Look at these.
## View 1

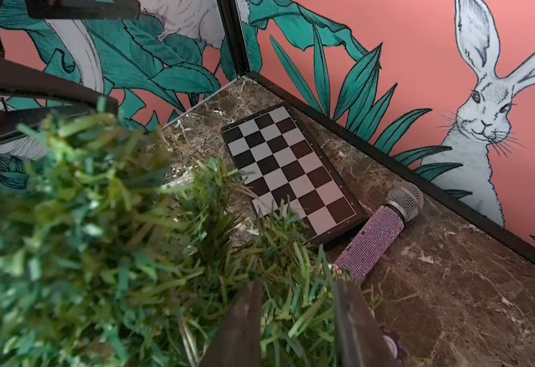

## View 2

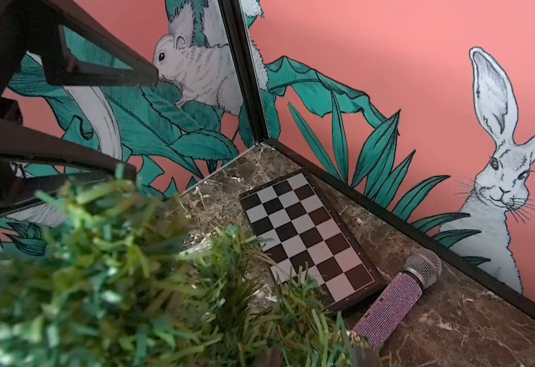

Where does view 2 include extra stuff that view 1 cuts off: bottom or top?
Top.
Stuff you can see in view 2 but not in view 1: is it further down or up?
Up.
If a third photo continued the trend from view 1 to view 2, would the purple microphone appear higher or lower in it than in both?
Lower.
